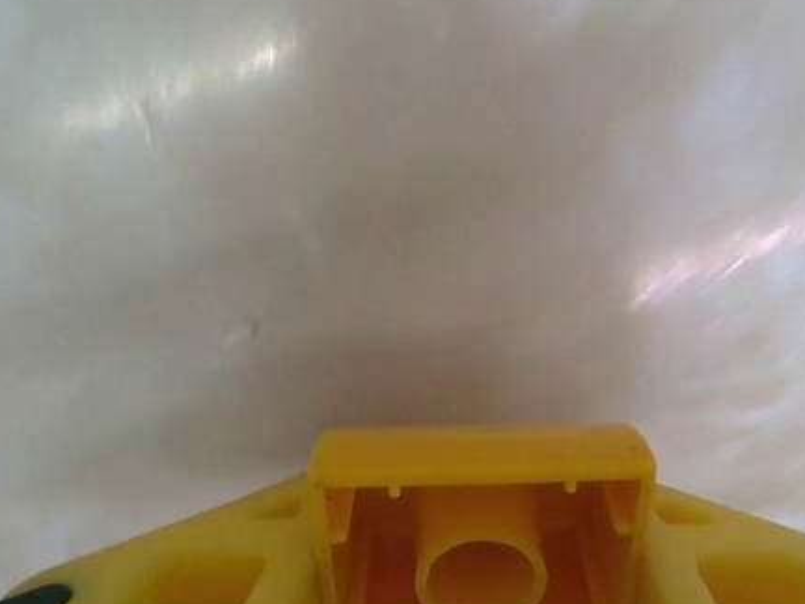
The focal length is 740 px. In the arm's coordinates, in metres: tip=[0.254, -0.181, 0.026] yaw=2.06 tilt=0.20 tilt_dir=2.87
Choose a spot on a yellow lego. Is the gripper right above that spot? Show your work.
Yellow lego: at (483, 493)
Spot straight below the gripper: (480, 514)
Gap right in the image ≈ 0.000 m
Gap up in the image ≈ 0.010 m
Image right, in the arm's axes = (cos(yaw), sin(yaw)) = (cos(2.06), sin(2.06)) = (-0.470, 0.883)
Image up, in the arm's axes = (-sin(yaw), cos(yaw)) = (-0.883, -0.470)
Move = gap right · image right + gap up · image up = 0.000 · (-0.470, 0.883) + 0.010 · (-0.883, -0.470) = (-0.009, -0.005) m
Goal = tip + move = (0.254, -0.181) + (-0.009, -0.005) = (0.245, -0.186) m
Length of the move = √((-0.009)² + (-0.005)²) = 0.010 m
Lined up (within 0.02 m)? 0.010 < 0.02, so yes
